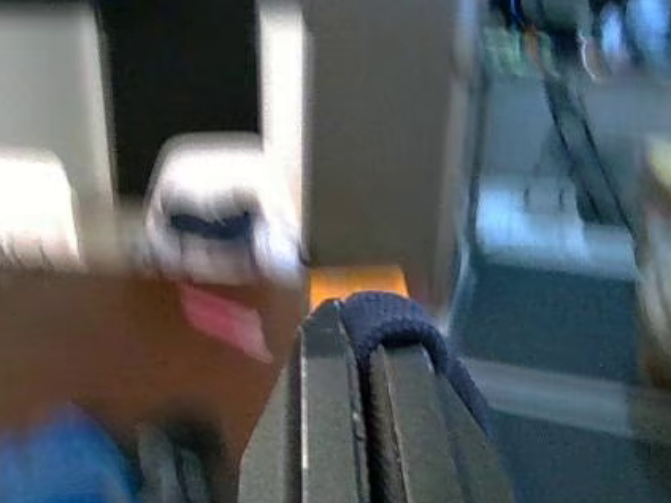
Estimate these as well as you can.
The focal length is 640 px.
Q: How much distance separates the camera from the spot at pixel (260, 449)? No need to be exact.
A: Roughly 81 mm.
Q: What depth would a depth sensor at the camera report for the spot at pixel (367, 484)? No need to be exact.
A: Roughly 73 mm.
Q: The spot at pixel (437, 465) is how far from the camera? No need to be exact.
A: Roughly 74 mm.
Q: Is the spot at pixel (311, 441) less than 60 mm away from where the picture was taken? Reply YES or NO.
A: NO.
